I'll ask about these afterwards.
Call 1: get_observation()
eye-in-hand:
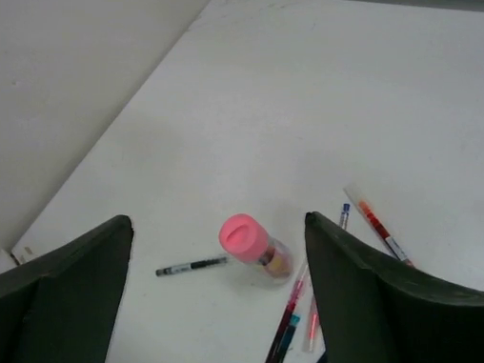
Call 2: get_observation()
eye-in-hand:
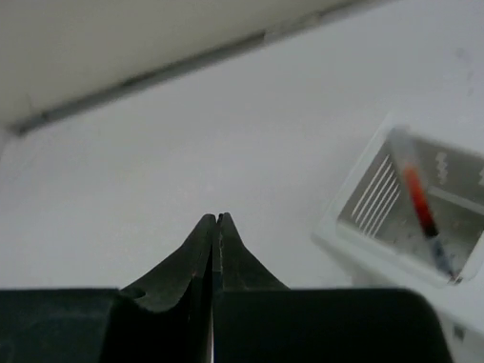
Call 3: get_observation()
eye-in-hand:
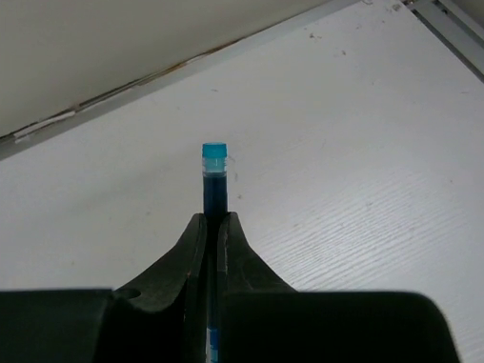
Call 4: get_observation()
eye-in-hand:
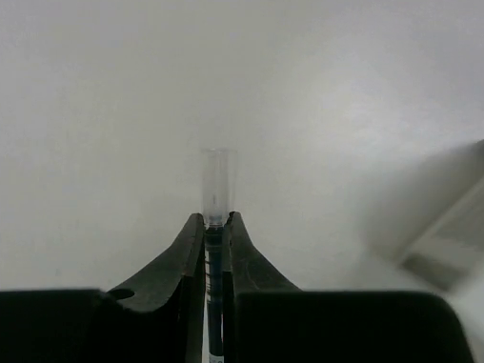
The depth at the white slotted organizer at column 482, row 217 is 7.0 inches.
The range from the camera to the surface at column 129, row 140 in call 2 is 22.7 inches.
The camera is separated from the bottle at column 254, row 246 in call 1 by 14.2 inches.
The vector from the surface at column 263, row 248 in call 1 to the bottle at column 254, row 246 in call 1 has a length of 0.6 inches.
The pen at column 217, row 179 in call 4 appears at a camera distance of 10.3 inches.
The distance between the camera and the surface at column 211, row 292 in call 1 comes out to 19.1 inches.
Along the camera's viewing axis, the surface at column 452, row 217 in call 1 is 16.1 inches out.
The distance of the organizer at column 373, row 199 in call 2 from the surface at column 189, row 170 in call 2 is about 10.9 inches.
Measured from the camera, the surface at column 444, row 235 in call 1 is 15.9 inches away.
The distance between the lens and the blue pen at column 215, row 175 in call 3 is 5.5 inches.
